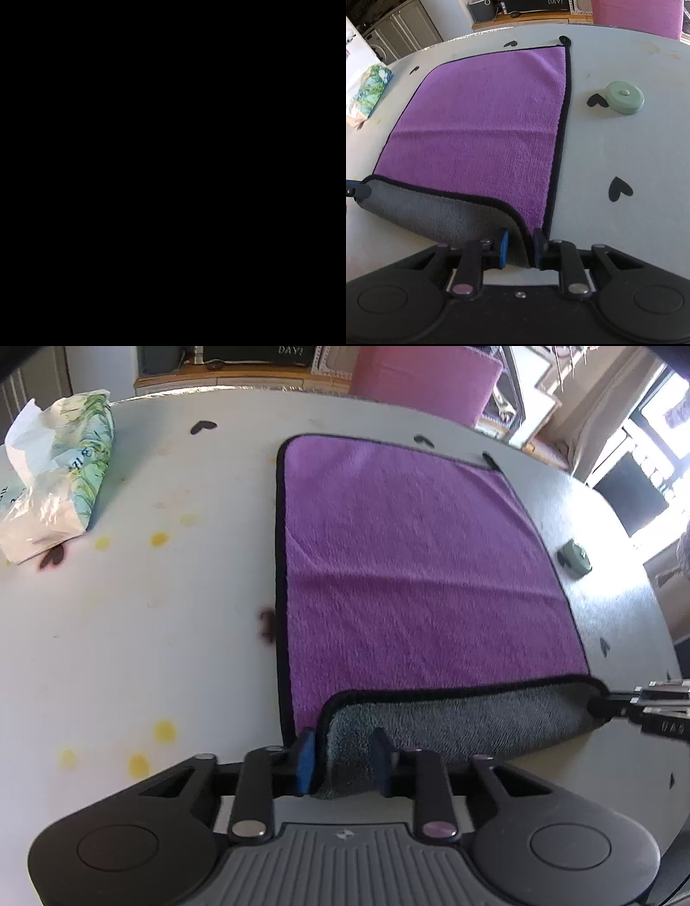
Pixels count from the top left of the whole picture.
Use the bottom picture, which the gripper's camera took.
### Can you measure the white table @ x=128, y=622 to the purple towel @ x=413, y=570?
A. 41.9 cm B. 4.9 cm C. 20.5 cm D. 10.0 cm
C.

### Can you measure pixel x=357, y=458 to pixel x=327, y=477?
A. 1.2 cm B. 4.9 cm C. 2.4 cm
B.

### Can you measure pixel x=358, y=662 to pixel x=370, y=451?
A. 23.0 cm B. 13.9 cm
A.

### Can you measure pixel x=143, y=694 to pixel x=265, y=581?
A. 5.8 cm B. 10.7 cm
B.

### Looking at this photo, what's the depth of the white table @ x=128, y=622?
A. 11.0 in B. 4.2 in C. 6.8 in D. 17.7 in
C.

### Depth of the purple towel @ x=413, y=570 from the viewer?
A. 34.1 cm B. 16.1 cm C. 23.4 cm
C.

